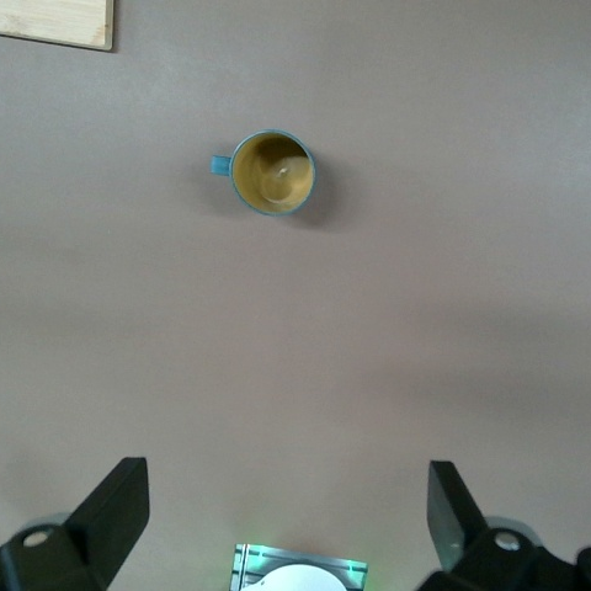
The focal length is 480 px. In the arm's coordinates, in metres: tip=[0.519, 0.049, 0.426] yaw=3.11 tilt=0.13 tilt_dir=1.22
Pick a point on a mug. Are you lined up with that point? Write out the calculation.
Mug: at (270, 166)
Spot straight below the gripper: (325, 263)
Offset right in the image ≈ -0.064 m
Offset up in the image ≈ 0.116 m
Image right, in the arm's axes = (cos(yaw), sin(yaw)) = (cos(3.11), sin(3.11)) = (-1.000, 0.032)
Image up, in the arm's axes = (-sin(yaw), cos(yaw)) = (-0.032, -1.000)
Move = offset right * image right + offset up * image up = -0.064 * (-1.000, 0.032) + 0.116 * (-0.032, -1.000) = (0.060, -0.118) m
Goal = tip + move = (0.519, 0.049) + (0.060, -0.118) = (0.579, -0.069) m
Length of the move = sqrt(0.060^2 + (-0.118)^2) = 0.132 m
Lined up (within 0.02 m)? 0.132 >= 0.02, so no
